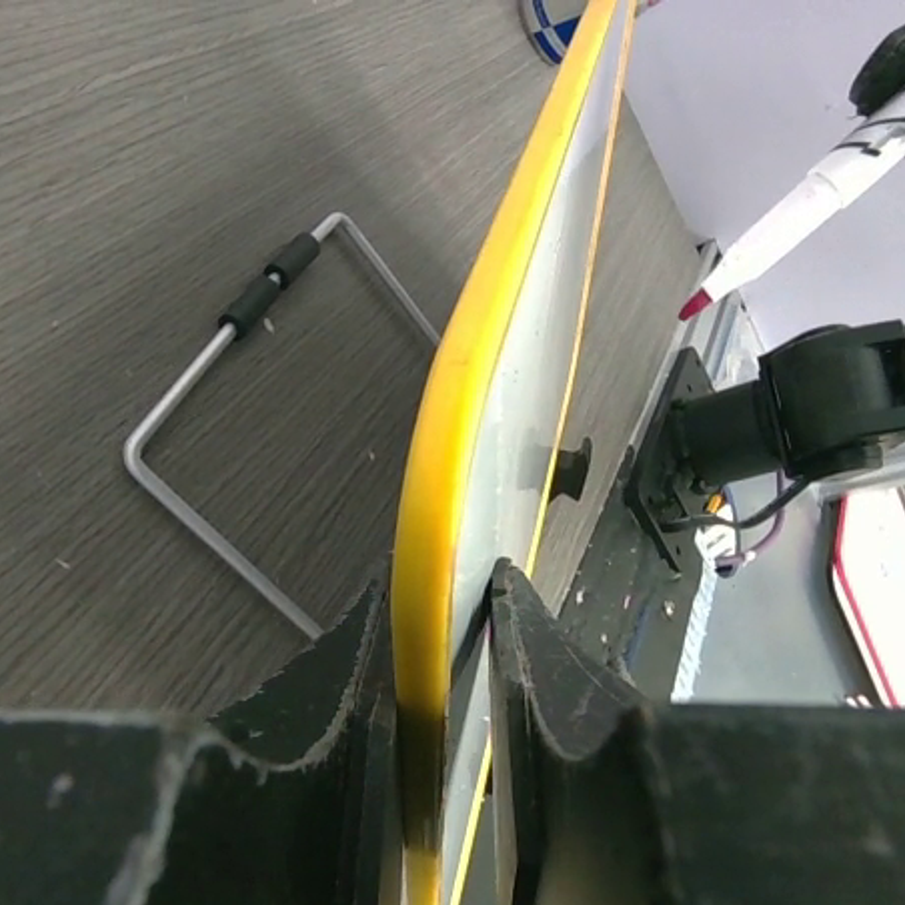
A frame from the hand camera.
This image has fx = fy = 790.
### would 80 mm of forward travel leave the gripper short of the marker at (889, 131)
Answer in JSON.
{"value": false}

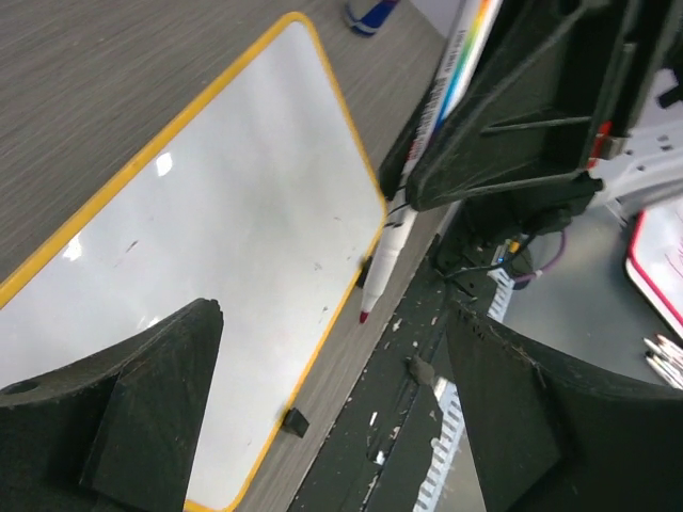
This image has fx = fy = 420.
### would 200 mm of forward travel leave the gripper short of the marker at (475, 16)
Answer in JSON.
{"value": false}

